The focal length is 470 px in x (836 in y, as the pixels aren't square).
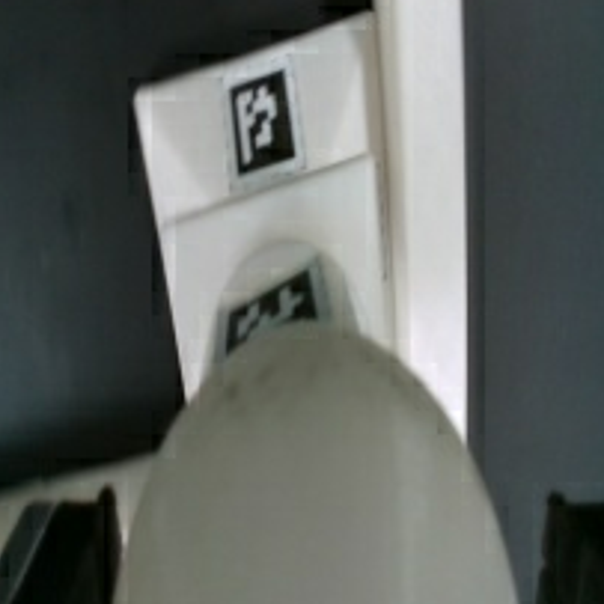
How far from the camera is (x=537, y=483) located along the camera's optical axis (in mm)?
224

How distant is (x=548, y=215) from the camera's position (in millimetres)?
196

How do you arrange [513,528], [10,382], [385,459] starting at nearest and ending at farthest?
[385,459] < [10,382] < [513,528]

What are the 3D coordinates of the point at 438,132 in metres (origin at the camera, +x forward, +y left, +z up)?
(0.154, -0.045, 0.031)

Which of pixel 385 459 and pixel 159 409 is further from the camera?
pixel 159 409

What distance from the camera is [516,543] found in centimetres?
23.0

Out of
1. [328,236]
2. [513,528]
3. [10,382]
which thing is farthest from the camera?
[513,528]

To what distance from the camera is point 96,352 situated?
19.0 centimetres

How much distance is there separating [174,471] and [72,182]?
13.6 centimetres

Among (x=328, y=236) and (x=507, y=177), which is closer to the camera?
(x=328, y=236)

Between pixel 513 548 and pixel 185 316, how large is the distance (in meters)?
0.183

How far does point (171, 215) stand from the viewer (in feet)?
0.553

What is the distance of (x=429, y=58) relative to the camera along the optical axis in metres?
0.148

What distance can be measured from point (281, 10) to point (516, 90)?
3.67 inches

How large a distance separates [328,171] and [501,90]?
0.098 meters

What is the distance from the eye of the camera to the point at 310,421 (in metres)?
0.061

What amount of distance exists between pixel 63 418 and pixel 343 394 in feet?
0.554

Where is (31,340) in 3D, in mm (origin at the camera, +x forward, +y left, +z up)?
(186, 107, -9)

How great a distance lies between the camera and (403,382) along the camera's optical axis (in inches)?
2.61

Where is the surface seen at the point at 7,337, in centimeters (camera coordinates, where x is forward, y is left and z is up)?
(18.5, 11.6, -0.8)

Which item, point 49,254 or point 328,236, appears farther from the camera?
point 49,254

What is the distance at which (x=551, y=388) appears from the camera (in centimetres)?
21.3

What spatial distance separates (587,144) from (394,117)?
0.297 feet
